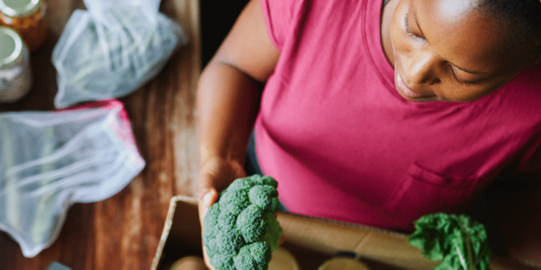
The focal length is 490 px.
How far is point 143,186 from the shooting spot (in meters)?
1.07

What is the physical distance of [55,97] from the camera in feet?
3.62

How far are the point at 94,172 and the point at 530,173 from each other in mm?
950

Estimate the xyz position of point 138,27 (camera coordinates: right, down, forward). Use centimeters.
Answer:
(-31, -26, 116)

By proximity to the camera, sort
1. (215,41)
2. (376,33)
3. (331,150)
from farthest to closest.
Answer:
(215,41) > (331,150) > (376,33)

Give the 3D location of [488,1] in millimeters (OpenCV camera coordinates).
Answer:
(249, -152, 556)

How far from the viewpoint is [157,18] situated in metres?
1.15

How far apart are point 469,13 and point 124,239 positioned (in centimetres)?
79

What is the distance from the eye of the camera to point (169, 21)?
1.16 meters

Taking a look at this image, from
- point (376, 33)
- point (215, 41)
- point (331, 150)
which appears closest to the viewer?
point (376, 33)

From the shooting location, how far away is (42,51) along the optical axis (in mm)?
1136

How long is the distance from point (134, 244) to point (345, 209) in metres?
0.47

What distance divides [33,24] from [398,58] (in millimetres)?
778

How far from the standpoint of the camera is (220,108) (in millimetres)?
1031

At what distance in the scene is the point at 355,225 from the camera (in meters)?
0.84

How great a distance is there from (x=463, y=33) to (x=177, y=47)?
74 centimetres

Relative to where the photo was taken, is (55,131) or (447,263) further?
(55,131)

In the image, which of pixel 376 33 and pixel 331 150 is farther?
pixel 331 150

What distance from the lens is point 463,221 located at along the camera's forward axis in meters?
0.91

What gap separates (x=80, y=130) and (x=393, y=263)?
0.72 meters

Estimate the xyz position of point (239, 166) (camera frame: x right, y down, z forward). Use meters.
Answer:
(-0.06, 0.06, 0.98)

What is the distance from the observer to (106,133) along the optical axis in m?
1.09
